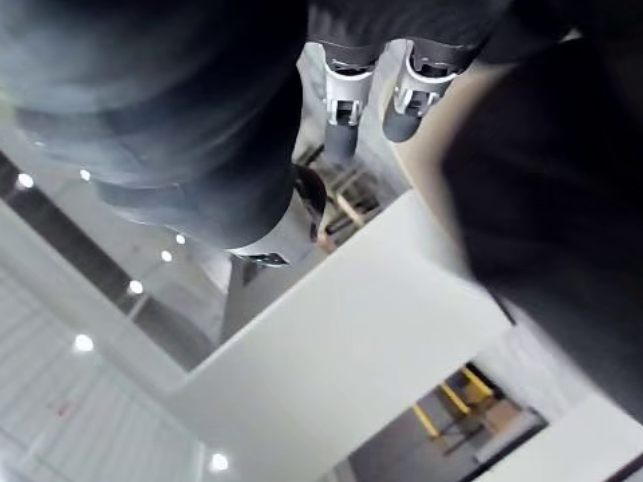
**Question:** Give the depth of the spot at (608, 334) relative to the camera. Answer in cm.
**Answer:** 15.0 centimeters

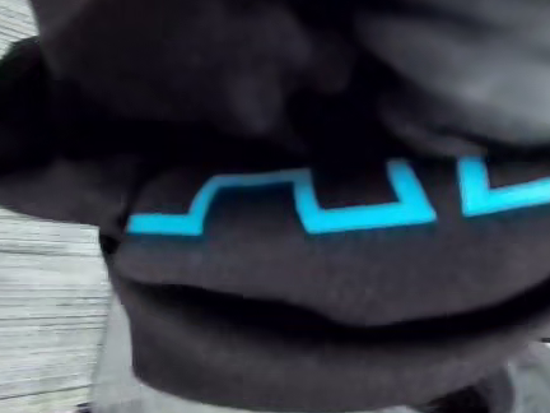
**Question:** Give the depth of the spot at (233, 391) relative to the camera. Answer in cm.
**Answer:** 8.8 centimeters

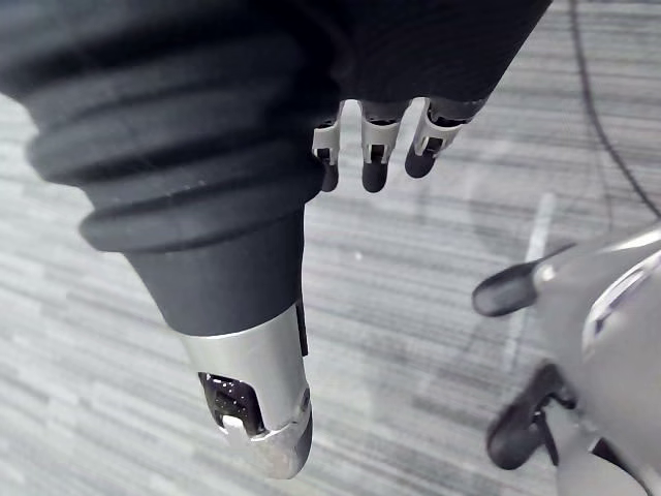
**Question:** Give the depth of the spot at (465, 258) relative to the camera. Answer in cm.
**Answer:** 59.7 centimeters

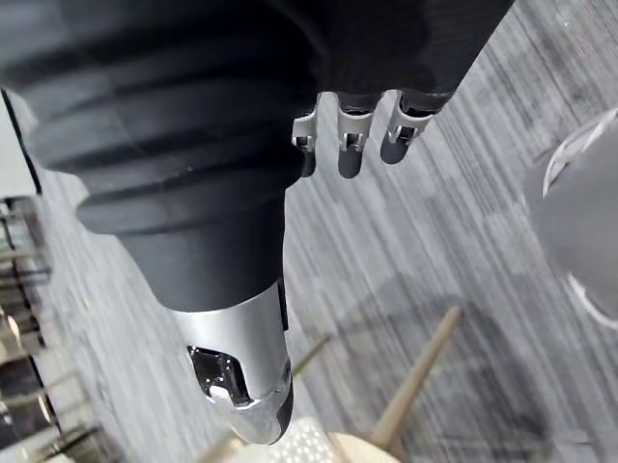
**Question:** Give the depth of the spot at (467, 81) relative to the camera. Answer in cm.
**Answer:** 54.8 centimeters

